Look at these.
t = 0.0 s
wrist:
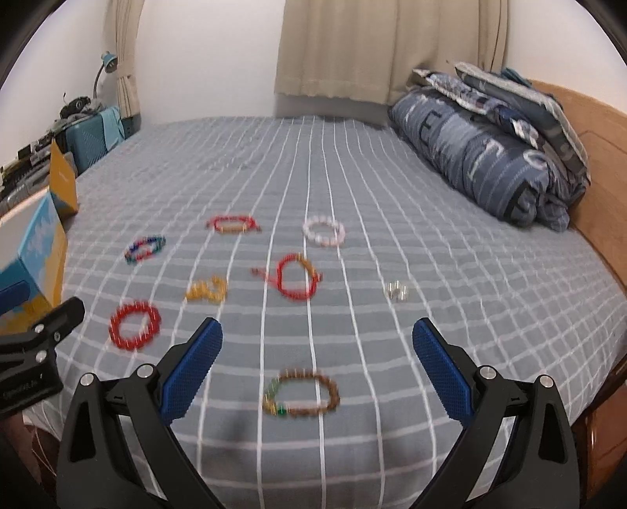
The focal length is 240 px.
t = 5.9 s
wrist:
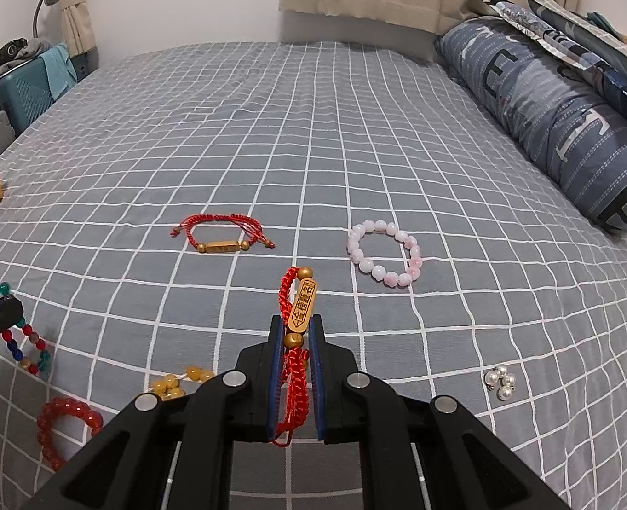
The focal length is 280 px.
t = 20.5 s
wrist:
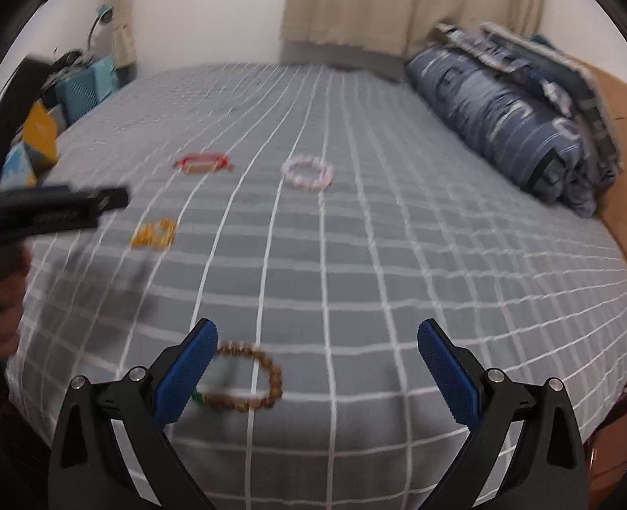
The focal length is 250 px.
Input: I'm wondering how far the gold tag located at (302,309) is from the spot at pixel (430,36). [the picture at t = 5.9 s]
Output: About 117.7 cm, straight-line.
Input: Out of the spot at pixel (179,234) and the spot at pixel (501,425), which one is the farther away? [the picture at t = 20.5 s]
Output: The spot at pixel (179,234) is the more distant one.
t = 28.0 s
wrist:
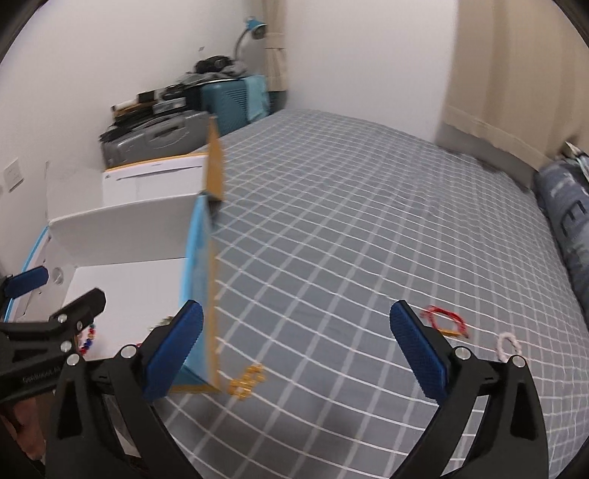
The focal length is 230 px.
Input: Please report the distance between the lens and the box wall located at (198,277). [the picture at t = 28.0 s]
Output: It's roughly 23.6 cm from the lens.
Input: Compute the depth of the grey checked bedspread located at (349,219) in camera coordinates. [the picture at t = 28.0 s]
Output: Estimated at 50.1 cm.
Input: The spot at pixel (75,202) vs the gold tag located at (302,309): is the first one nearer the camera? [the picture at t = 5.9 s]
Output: no
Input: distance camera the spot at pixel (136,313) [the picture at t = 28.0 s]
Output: The camera is 28.0 cm from the spot at pixel (136,313).
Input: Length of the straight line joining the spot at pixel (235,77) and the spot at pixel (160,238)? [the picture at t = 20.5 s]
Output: Close to 91.7 cm.
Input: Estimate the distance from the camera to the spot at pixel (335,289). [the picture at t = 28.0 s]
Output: 34.8 cm from the camera.
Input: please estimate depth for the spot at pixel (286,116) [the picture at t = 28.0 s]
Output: 106.5 cm.
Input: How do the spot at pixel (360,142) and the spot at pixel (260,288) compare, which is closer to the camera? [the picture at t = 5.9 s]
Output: The spot at pixel (260,288), by the look of it.
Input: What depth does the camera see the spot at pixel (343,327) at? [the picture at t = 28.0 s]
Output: Close to 29.6 cm.
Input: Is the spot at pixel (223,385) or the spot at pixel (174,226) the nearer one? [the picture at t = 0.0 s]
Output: Going with the spot at pixel (223,385).
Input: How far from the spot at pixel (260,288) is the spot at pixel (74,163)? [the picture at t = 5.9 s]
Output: I get 44.9 cm.
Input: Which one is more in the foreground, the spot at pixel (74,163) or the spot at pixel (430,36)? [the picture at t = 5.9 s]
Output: The spot at pixel (74,163) is closer to the camera.
